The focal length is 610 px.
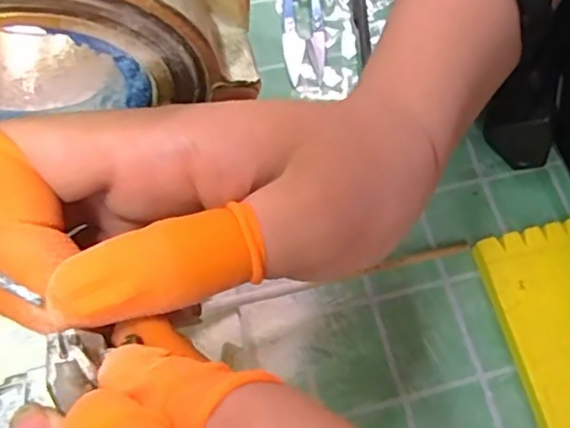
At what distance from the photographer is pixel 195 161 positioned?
15.8 cm

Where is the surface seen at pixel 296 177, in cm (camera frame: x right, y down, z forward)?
(0.3, -0.9, 15.9)

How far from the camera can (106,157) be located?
15.5cm

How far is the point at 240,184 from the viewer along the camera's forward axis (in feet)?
0.53

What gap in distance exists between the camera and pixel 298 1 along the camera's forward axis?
0.37 metres

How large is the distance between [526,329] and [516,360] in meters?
0.01

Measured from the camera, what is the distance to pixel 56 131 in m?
0.16

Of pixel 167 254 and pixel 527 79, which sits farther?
pixel 527 79

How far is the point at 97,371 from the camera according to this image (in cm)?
14.4

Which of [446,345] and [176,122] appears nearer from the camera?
[176,122]

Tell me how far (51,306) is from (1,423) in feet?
0.13

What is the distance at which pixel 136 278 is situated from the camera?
0.14 metres

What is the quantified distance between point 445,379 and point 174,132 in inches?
7.40

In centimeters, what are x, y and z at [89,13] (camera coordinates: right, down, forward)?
(-4.5, -4.6, 14.3)

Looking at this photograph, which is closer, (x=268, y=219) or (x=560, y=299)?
(x=268, y=219)

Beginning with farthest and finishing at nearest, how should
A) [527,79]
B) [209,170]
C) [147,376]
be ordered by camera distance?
[527,79] > [209,170] > [147,376]

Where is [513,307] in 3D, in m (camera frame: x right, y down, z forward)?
(0.108, 0.044, 0.284)

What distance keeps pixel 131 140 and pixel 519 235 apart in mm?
210

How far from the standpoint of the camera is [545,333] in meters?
0.28

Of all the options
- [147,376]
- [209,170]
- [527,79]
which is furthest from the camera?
[527,79]

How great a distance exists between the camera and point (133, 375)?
0.14 metres

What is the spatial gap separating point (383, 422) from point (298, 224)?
0.518 ft
